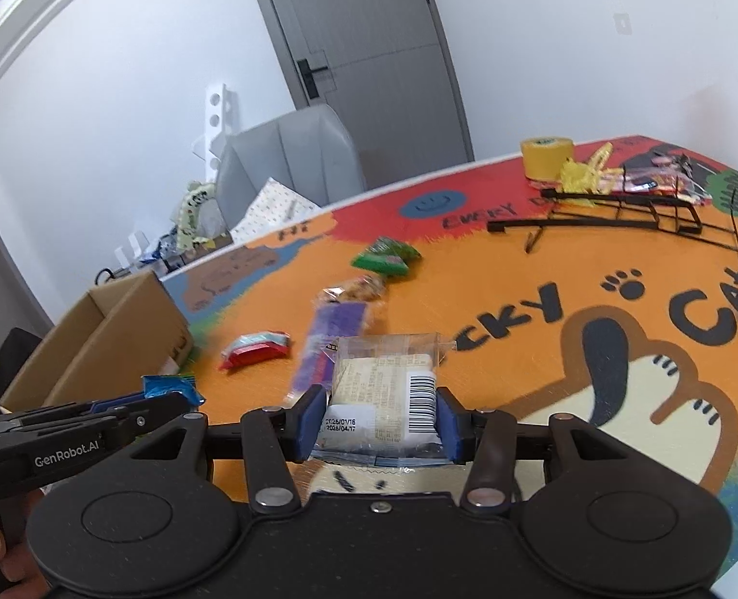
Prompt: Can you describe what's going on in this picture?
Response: A black gripper holds a clear-wrapped packet over a brightly painted table scattered with other small packages, with a cardboard box, a grey chair and a grey door also in view.

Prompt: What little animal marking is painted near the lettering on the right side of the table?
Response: It is a dark paw print.

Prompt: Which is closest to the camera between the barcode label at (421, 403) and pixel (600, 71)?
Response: barcode label at (421, 403)

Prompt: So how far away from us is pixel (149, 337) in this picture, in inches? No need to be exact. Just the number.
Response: 12

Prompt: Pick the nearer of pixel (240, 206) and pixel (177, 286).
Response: pixel (177, 286)

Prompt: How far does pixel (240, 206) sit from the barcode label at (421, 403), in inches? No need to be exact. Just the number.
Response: 43

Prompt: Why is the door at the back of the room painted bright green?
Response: The door isn't green; it is grey with a dark handle.

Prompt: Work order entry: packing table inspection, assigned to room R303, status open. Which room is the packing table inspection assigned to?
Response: The inspection is assigned to room R303.

